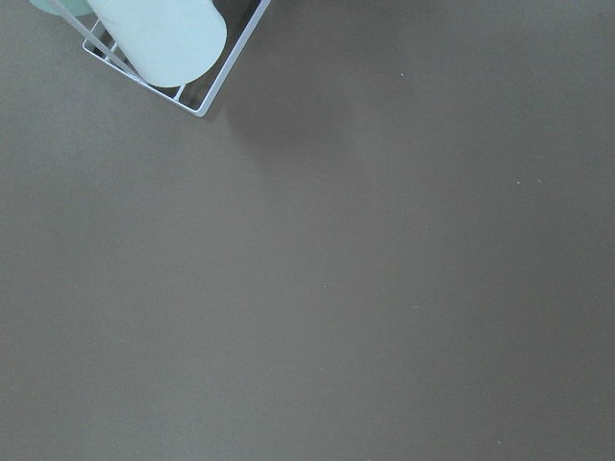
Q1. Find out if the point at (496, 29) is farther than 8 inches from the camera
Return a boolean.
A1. True

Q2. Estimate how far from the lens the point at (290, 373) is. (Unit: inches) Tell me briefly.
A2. Looks like 15.7 inches.

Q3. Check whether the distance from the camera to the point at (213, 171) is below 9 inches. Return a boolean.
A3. False

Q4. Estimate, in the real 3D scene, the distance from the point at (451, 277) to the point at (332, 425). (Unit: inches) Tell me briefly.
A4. 6.6 inches or so.

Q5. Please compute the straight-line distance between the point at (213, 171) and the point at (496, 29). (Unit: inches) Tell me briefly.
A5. About 11.3 inches apart.

